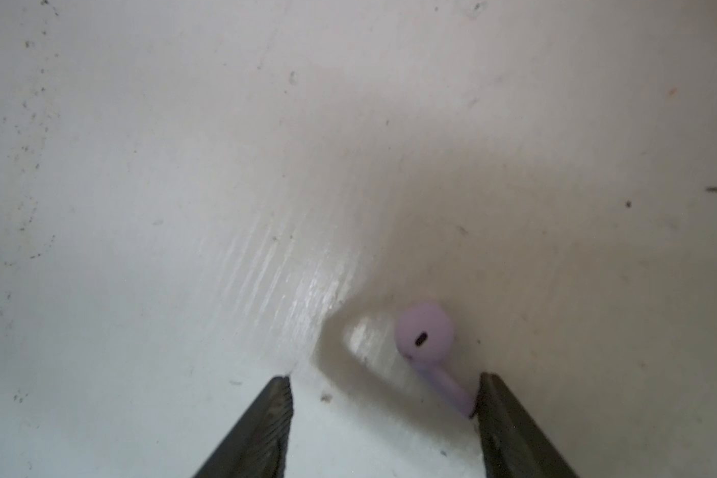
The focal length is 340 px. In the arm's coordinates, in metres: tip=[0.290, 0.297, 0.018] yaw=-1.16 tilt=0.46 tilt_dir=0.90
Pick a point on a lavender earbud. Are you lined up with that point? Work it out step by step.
Lavender earbud: pixel (424, 327)
Spot straight below the gripper: (387, 375)
Error right in the picture ≈ 0.011 m
Error up in the picture ≈ 0.017 m
Picture right, in the arm's axes = (cos(yaw), sin(yaw)) = (cos(-1.16), sin(-1.16)) = (0.399, -0.917)
Picture up, in the arm's axes = (-sin(yaw), cos(yaw)) = (0.917, 0.399)
Move = error right · picture right + error up · picture up = 0.011 · (0.399, -0.917) + 0.017 · (0.917, 0.399) = (0.020, -0.003) m
Target = tip + move = (0.290, 0.297) + (0.020, -0.003) = (0.310, 0.294) m
Distance to move = √(0.020² + (-0.003)²) = 0.02022 m
Lined up (within 0.02 m)? 0.02022 ≥ 0.02, so no
